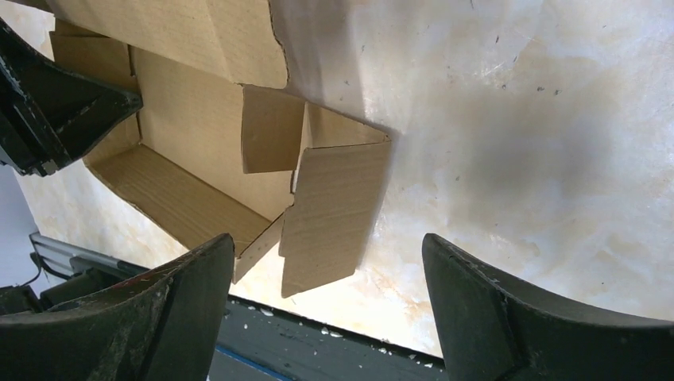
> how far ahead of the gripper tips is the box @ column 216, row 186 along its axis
Around 9.2 cm.
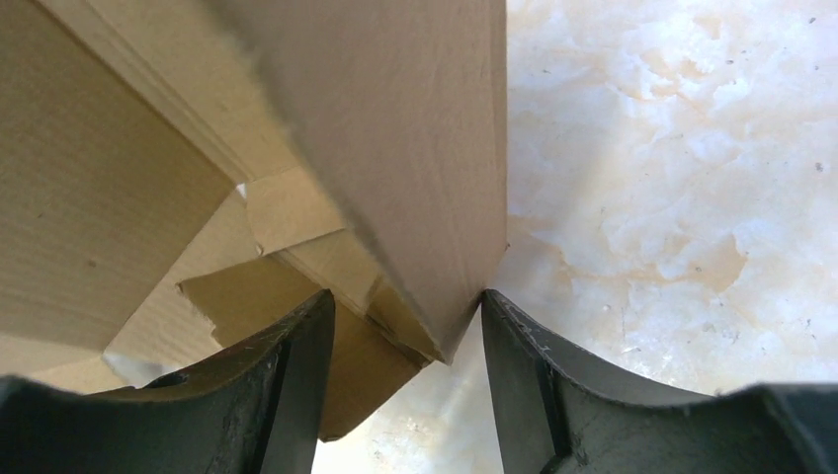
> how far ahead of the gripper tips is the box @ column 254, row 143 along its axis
Around 5.3 cm.
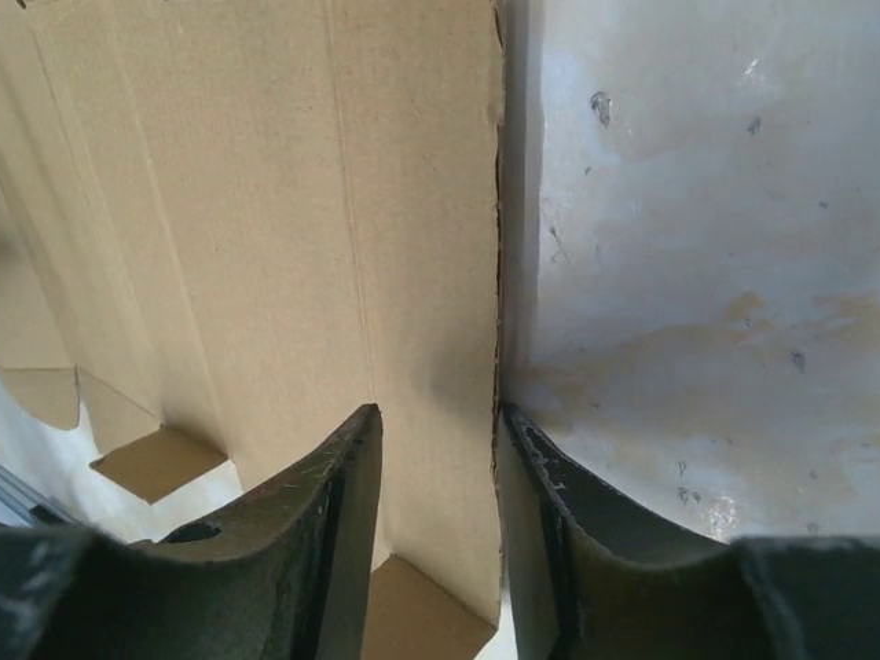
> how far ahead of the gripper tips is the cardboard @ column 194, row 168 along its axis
Around 7.9 cm.
